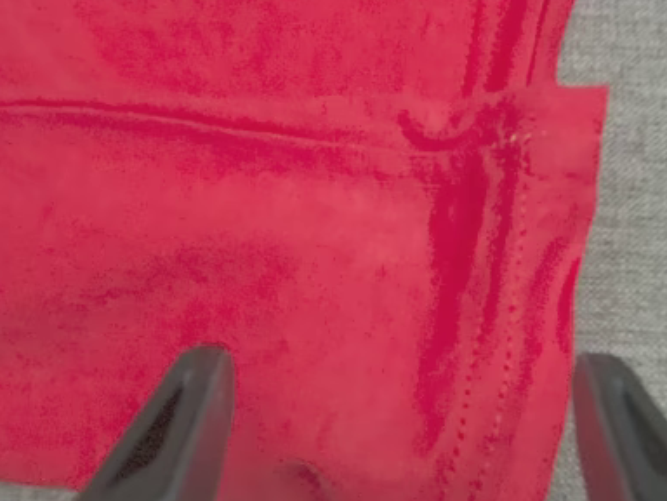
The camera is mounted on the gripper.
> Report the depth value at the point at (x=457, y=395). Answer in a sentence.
The camera sees the point at (x=457, y=395) at a depth of 132mm.
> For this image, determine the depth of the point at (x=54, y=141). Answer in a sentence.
The point at (x=54, y=141) appears at a camera distance of 157mm.
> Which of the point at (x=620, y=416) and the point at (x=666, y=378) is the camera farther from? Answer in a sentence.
Of the point at (x=620, y=416) and the point at (x=666, y=378), the one sitting further away is the point at (x=666, y=378).
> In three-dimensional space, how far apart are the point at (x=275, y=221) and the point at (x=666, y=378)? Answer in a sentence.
The point at (x=275, y=221) and the point at (x=666, y=378) sit about 74mm from each other.
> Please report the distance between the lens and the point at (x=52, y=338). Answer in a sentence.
The point at (x=52, y=338) lies at roughly 150mm from the camera.
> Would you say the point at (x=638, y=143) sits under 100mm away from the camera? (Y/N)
N
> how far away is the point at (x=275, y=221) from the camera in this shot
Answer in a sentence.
In this image, the depth of the point at (x=275, y=221) is roughly 147mm.
